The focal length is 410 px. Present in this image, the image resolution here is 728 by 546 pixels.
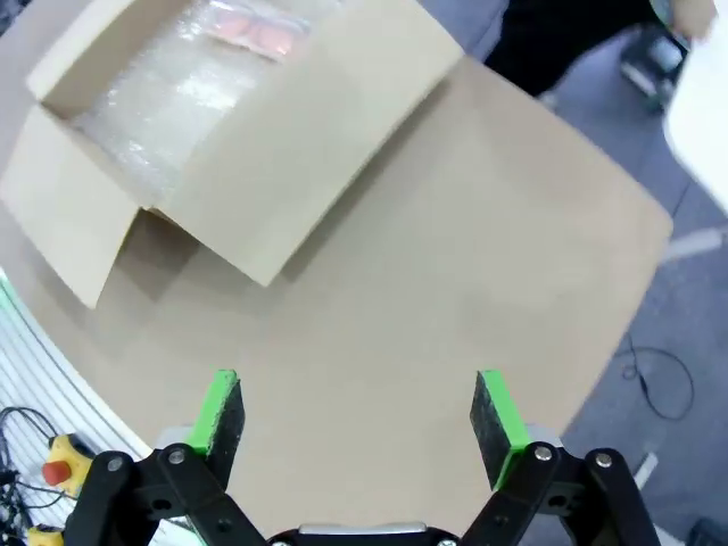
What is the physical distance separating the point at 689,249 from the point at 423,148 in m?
0.703

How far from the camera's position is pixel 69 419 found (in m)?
0.546

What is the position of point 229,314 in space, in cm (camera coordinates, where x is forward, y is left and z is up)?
(41.8, 14.3, -3.5)

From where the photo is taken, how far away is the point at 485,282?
41.7 cm

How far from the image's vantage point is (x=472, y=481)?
1.287 feet

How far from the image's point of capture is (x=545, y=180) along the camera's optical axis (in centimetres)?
42.9

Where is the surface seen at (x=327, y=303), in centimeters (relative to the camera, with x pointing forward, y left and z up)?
(41.8, 3.9, -2.3)

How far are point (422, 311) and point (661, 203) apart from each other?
1413 mm

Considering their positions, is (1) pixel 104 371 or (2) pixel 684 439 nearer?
(1) pixel 104 371

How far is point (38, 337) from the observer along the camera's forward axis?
0.561 meters

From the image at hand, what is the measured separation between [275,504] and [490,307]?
12.28 inches

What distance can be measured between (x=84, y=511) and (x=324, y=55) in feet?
1.309

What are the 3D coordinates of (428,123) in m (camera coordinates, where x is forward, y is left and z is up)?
(0.439, -0.071, 0.178)

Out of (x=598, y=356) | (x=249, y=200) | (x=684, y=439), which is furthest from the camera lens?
(x=684, y=439)

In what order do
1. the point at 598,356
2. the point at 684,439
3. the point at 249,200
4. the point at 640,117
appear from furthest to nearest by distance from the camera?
the point at 640,117 → the point at 684,439 → the point at 598,356 → the point at 249,200

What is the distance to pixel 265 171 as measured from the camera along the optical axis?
0.360 m

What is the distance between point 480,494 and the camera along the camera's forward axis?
39.0 cm

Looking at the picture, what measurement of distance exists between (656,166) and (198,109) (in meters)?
1.610

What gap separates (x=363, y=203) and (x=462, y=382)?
0.214 m

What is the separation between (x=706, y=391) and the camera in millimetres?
1179

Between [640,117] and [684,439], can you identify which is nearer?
[684,439]

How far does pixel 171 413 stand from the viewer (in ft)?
1.330

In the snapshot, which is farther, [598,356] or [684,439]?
[684,439]
